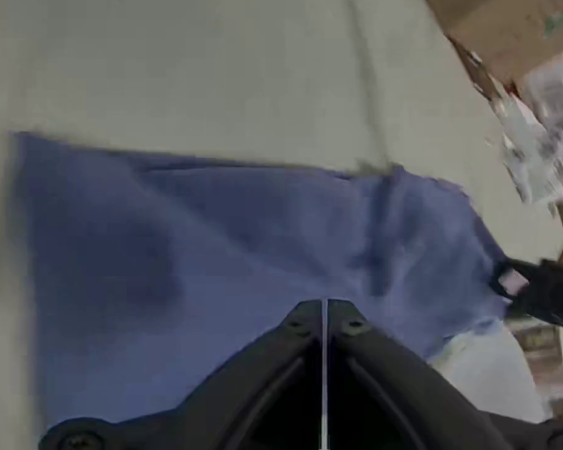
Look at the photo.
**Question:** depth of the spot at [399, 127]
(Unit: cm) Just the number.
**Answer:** 39.9

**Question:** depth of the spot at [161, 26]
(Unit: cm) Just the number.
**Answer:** 22.9

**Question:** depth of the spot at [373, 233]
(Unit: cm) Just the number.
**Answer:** 28.5

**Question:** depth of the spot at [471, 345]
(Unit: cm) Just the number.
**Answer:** 36.3

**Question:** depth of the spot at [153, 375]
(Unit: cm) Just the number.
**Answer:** 16.8

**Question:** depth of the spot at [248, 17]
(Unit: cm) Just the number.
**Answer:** 28.8

